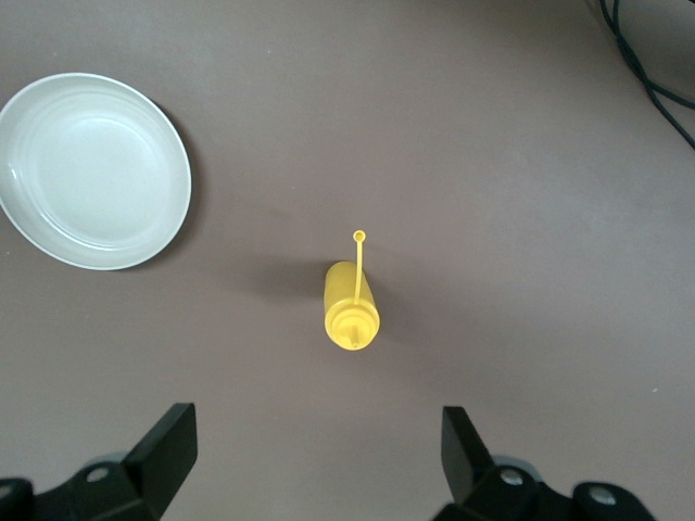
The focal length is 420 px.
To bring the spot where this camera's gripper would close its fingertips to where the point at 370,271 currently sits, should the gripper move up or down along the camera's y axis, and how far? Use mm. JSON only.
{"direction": "up", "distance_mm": 48}

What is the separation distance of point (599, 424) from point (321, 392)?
0.384 meters

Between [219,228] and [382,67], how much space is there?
9.84 inches

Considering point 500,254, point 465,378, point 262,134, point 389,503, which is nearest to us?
point 262,134

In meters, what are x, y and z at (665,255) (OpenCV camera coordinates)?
(0.391, -0.008, 0.517)

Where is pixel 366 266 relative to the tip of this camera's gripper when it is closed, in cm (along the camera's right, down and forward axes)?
(3.0, -5.5, 33.2)

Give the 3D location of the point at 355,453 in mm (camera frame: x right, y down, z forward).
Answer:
(7, 254, 556)

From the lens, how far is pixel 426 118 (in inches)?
18.11

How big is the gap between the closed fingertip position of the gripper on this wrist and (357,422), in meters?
0.410

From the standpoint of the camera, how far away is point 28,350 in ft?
1.626

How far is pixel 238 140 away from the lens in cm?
45.4

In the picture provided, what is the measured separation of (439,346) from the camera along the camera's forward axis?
52.6 cm

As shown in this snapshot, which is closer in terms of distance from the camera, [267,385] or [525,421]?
[267,385]

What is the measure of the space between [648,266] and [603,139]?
0.566 feet

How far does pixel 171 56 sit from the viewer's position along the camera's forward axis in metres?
0.430

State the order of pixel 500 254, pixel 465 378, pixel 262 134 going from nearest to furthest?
pixel 262 134, pixel 500 254, pixel 465 378

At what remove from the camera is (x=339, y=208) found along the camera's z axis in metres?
0.478

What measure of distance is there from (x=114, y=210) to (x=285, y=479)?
40.2 centimetres

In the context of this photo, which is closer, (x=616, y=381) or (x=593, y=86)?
(x=593, y=86)

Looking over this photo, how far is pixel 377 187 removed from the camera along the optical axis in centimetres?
47.4

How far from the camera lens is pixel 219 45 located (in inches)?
16.95

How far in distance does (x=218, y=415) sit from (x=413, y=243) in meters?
0.326

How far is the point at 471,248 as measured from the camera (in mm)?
498

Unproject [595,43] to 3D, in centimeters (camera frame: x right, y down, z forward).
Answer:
(26.7, -23.8, 45.3)

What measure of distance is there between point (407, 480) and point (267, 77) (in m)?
0.536

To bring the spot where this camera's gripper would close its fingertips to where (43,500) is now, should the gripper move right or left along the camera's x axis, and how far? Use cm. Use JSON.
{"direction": "left", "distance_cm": 6.5}

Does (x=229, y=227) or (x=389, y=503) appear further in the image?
(x=389, y=503)
